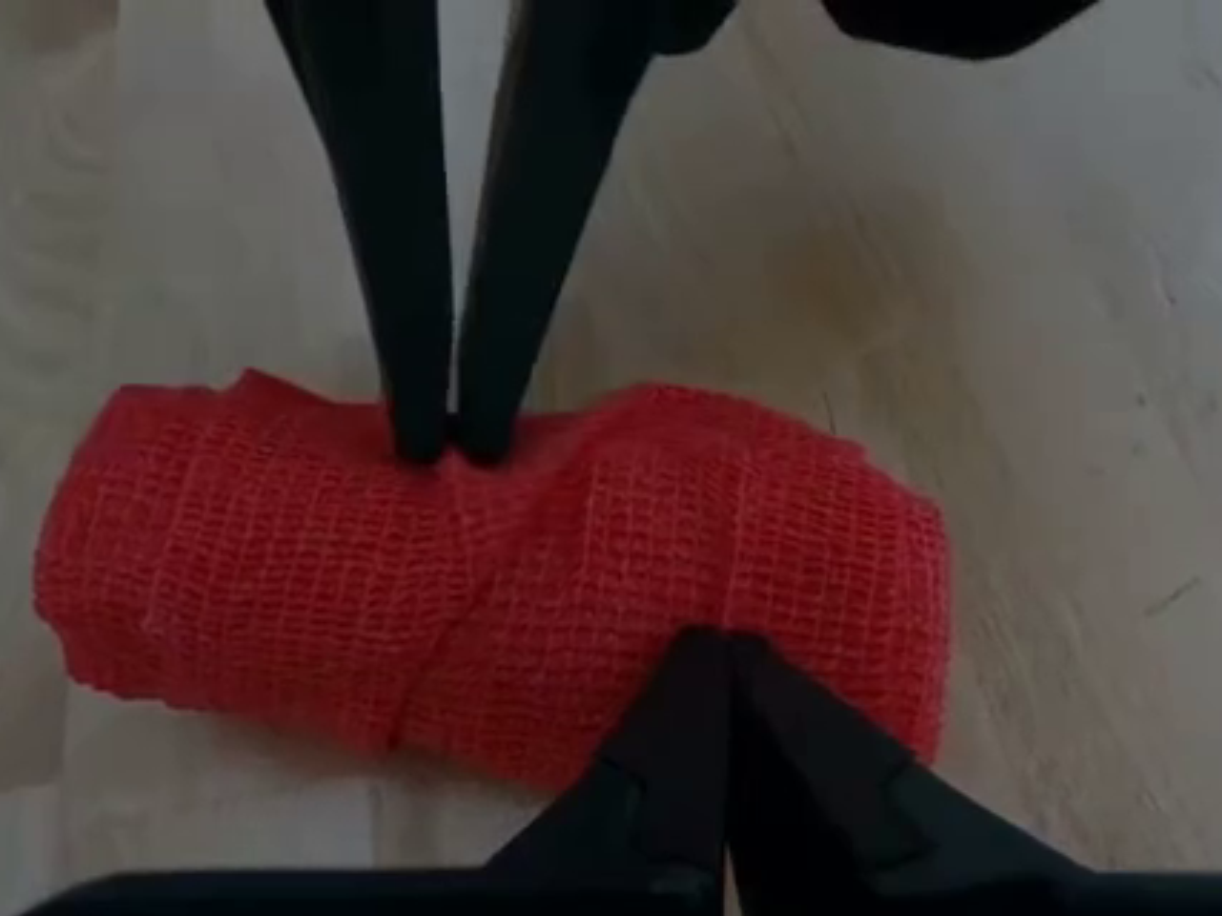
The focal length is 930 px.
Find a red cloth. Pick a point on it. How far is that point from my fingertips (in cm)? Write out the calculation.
Where the fingertips would meet: at (723, 678), depth ≈ 10.9 cm
Red cloth: at (301, 585), depth ≈ 10.8 cm
Forward = object depth − fingertip depth = 10.8 − 10.9 = -0.1 cm
Right of the fingertips ≈ -4.9 cm
Down from the fingertips ≈ -1.1 cm
Total distance = √(forward² + right² + down²) = √((-0.1)² + (-4.9)² + (-1.1)²) = 5.0 cm
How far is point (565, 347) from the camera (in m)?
0.155
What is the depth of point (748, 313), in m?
0.157
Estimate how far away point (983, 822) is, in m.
0.064
